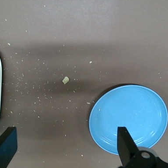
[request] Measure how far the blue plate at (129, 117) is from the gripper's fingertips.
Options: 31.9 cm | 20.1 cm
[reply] 31.9 cm
